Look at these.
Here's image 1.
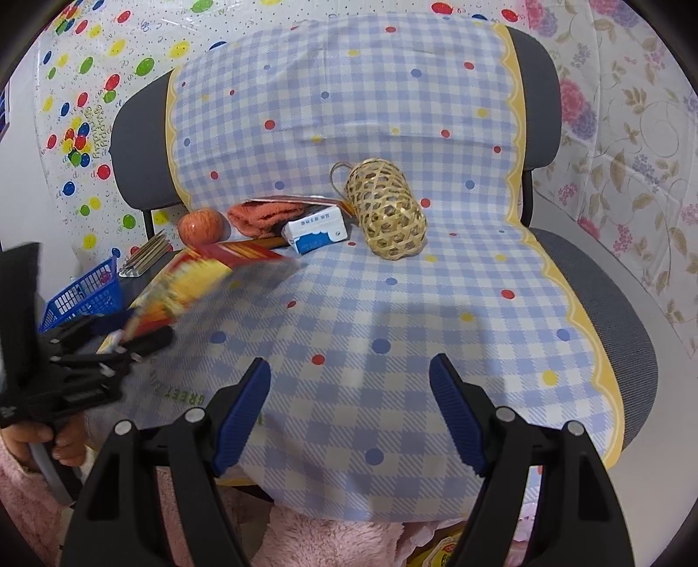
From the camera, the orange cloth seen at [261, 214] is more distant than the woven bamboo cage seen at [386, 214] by 5.3 centimeters.
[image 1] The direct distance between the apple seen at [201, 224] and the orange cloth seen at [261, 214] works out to 14.4 centimeters.
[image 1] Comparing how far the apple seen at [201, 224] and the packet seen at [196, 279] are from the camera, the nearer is the packet.
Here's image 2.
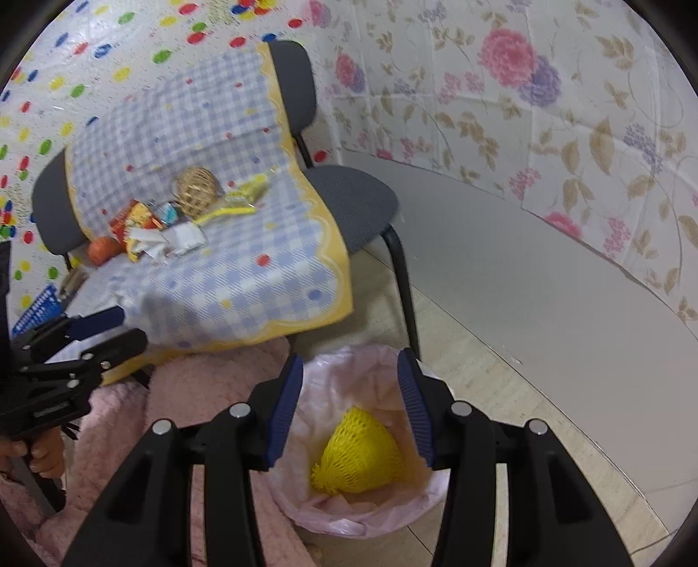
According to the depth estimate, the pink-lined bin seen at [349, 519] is 23.0 centimeters from the camera.
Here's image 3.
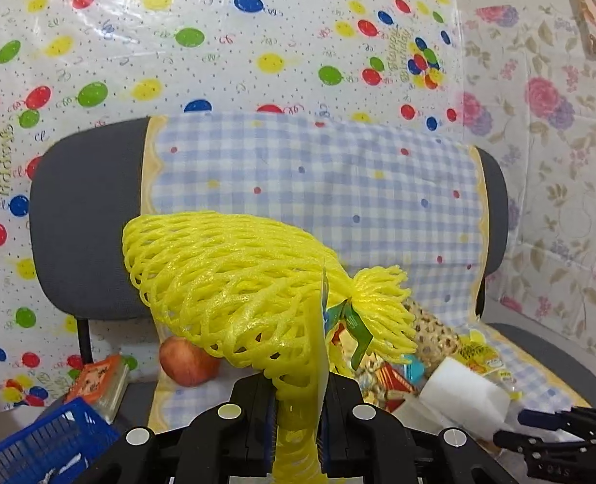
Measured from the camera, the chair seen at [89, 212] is 32.0 centimeters away.
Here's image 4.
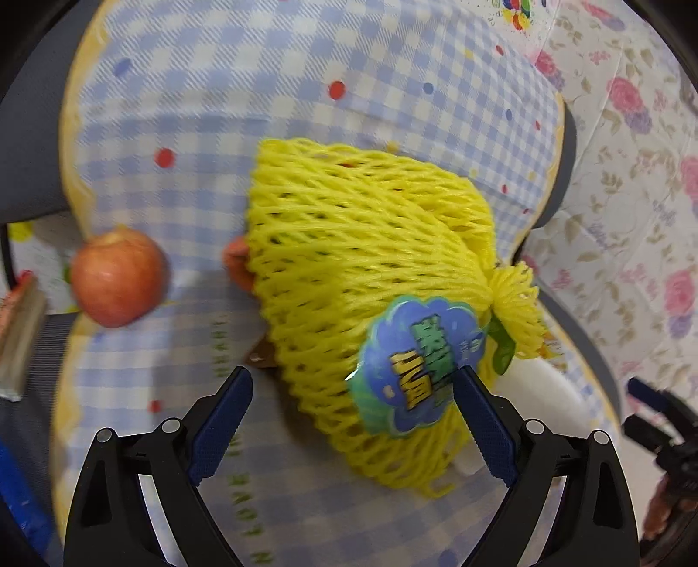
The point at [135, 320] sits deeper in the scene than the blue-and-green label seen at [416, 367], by 5.3 centimeters.
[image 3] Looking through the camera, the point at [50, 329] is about 39.2 centimeters away.
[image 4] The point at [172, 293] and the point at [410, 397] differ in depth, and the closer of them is the point at [410, 397].
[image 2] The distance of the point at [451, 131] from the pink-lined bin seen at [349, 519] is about 65.3 centimeters.
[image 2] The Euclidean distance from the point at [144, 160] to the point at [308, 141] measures 54.4 centimeters.
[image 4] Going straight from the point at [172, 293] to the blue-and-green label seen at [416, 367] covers 19.8 centimeters.
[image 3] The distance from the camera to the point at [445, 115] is 69.0 centimeters.
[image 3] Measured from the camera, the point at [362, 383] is 28.1 centimeters away.
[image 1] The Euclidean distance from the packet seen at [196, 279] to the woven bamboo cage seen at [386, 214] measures 18.6 centimeters.
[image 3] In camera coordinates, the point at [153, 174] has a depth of 34.6 centimeters.
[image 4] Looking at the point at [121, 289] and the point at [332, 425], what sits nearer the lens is the point at [332, 425].
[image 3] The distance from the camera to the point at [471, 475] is 4.2 centimeters.
